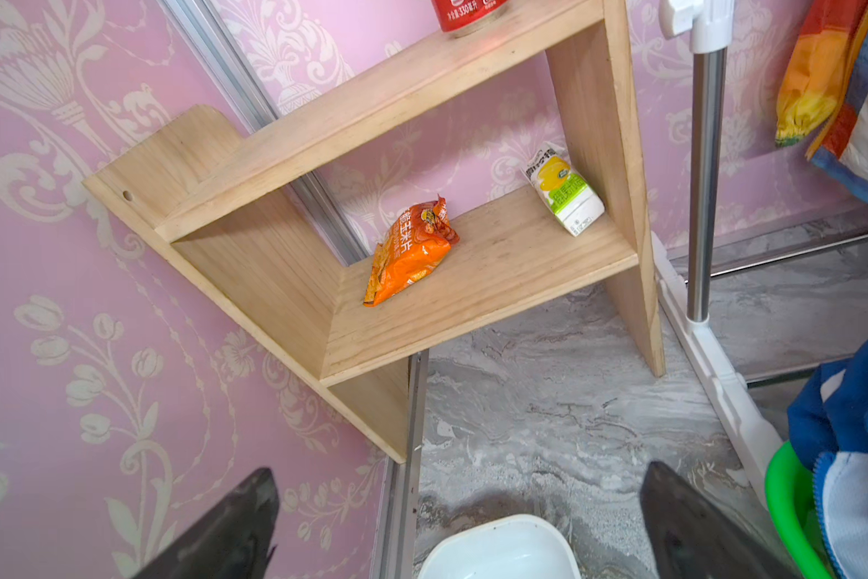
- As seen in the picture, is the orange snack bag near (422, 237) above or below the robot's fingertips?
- The orange snack bag near (422, 237) appears above the robot's fingertips in the picture.
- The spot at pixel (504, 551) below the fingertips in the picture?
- Yes.
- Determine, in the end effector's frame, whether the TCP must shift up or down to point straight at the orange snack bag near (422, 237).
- In the tool frame, pointing straight at the orange snack bag near (422, 237) requires the gripper to move down.
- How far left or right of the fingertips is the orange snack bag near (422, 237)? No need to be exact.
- The left/right displacement of the orange snack bag near (422, 237) relative to the tool tip is 5 centimeters left.
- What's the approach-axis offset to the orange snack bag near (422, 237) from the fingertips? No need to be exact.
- Along where the gripper points, the separation between its tips and the orange snack bag near (422, 237) is 35 centimeters.
